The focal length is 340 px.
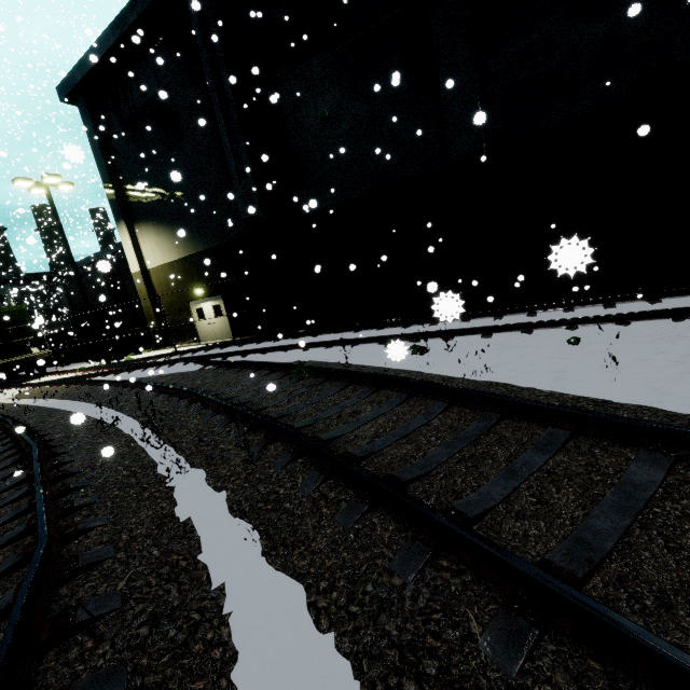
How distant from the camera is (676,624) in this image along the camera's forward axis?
70.2 inches

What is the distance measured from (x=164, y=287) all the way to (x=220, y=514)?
20.8 meters

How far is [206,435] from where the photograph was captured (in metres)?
5.84

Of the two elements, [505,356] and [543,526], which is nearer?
[543,526]

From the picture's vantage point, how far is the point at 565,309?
9.02m

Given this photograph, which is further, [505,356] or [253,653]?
[505,356]

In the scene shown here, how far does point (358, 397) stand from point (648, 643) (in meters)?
4.59

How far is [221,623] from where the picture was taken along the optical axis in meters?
2.43

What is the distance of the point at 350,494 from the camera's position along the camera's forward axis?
133 inches

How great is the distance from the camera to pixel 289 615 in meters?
2.41

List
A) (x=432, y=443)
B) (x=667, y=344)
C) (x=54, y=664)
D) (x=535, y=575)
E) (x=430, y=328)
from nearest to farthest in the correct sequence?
1. (x=535, y=575)
2. (x=54, y=664)
3. (x=432, y=443)
4. (x=667, y=344)
5. (x=430, y=328)

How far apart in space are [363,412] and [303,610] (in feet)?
10.1

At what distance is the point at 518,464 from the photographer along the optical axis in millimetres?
3295

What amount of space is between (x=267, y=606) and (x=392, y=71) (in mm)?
14644

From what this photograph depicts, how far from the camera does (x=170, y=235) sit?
64.5 feet

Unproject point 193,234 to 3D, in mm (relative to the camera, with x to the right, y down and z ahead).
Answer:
(-8219, -5996, 18719)

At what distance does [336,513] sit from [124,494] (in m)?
3.05

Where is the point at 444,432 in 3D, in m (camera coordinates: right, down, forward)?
(1.21, 1.07, 4.20)

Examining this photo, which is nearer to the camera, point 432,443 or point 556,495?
point 556,495

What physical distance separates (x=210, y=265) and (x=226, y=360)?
32.2ft

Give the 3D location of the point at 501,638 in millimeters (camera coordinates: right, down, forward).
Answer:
(845, 1583, 1858)

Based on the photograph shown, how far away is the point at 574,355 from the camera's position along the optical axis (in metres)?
6.12

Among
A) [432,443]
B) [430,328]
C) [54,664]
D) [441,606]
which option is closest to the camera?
[441,606]
